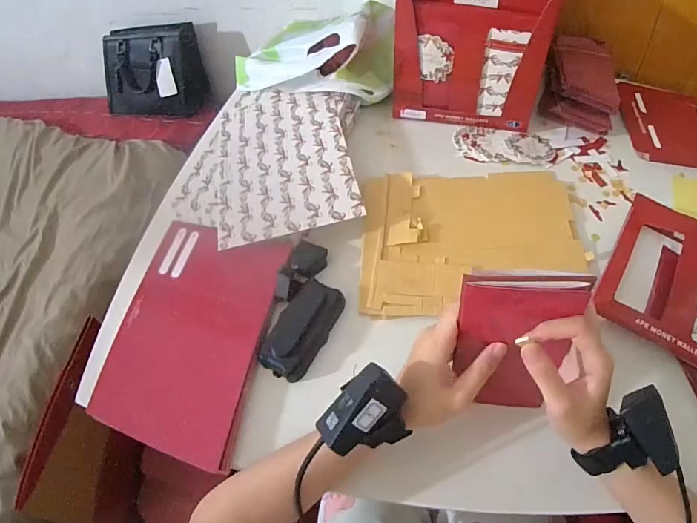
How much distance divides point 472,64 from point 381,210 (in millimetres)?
227

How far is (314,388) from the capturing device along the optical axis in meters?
0.438

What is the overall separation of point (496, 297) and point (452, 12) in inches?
14.34

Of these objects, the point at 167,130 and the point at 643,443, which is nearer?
the point at 643,443

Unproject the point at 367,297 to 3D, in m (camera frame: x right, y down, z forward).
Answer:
(0.019, 0.037, 0.478)

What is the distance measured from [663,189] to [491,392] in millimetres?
437

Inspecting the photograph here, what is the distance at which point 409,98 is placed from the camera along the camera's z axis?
2.011 feet

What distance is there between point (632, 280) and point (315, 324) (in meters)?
0.346

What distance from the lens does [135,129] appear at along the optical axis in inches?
36.83

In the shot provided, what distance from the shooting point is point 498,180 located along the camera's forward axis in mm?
556

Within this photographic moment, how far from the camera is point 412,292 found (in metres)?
0.474

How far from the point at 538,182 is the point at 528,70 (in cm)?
15.1

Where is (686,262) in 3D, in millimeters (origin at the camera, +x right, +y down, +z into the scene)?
(392, 8, 426)

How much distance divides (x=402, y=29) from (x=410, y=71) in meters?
0.068

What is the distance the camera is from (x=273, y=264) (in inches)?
19.75

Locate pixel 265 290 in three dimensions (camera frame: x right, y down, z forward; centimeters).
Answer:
(-9.0, 3.1, 48.3)

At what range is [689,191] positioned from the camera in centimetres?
51.9

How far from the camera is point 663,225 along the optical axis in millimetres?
475

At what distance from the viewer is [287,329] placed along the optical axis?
0.455 meters
